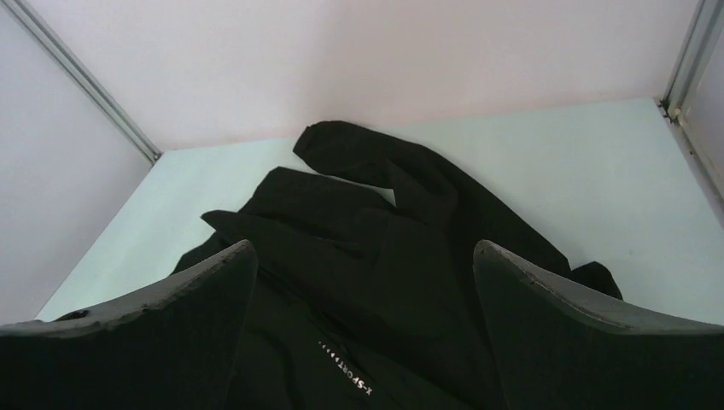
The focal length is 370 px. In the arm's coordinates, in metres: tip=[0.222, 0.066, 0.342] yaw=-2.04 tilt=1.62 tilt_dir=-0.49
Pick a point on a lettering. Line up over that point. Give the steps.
Lettering: pixel (350, 371)
Going straight down, the gripper lands: below the image
Gap right in the image ≈ -0.113 m
Gap up in the image ≈ 0.062 m
Image right, in the arm's axes = (cos(yaw), sin(yaw)) = (cos(-2.04), sin(-2.04)) = (-0.452, -0.892)
Image up, in the arm's axes = (-sin(yaw), cos(yaw)) = (0.892, -0.452)
Move = gap right * image right + gap up * image up = -0.113 * (-0.452, -0.892) + 0.062 * (0.892, -0.452) = (0.106, 0.073) m
Target = tip + move = (0.222, 0.066) + (0.106, 0.073) = (0.328, 0.139) m
Distance to move = sqrt(0.106^2 + 0.073^2) = 0.129 m
Lined up to begin with (within 0.02 m)? 0.129 >= 0.02, so no
